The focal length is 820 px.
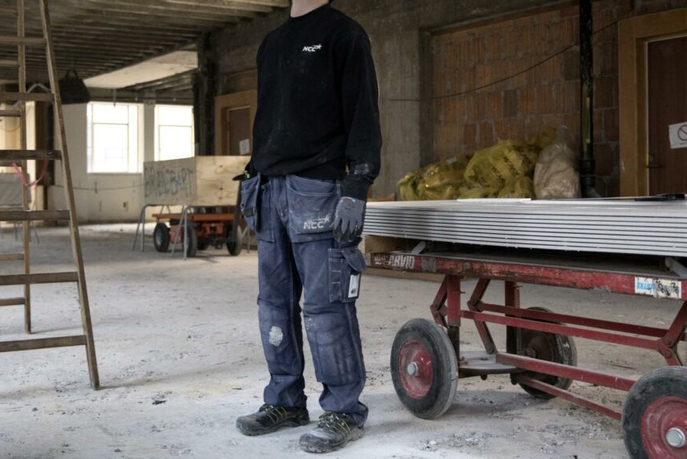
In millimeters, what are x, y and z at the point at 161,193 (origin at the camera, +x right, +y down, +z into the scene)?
(-2277, -447, 10292)

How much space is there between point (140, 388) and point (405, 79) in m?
6.31

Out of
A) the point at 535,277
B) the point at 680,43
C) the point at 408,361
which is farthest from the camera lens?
the point at 680,43

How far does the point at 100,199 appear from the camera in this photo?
20566 mm

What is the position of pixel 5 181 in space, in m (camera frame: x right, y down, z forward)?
(-5.15, -0.74, 12.48)

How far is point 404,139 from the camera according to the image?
936cm

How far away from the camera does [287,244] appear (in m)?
2.99

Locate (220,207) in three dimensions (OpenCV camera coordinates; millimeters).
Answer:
(-1890, -342, 12620)

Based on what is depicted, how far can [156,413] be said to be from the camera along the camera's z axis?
128 inches

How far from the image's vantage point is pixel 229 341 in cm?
471

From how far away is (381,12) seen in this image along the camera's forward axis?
31.6 feet

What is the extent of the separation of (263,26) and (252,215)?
9352 millimetres

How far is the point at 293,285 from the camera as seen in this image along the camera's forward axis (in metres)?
3.03

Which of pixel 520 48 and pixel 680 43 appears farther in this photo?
pixel 520 48

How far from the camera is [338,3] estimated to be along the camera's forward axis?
1040 centimetres

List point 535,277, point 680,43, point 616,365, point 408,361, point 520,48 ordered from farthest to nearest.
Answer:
point 520,48, point 680,43, point 616,365, point 408,361, point 535,277

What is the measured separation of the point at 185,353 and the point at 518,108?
16.2 ft

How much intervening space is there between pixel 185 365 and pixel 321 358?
56.5 inches

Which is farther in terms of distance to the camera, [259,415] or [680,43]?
[680,43]

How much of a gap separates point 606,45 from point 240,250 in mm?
5295

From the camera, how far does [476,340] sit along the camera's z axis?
457 centimetres

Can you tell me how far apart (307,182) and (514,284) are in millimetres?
1058
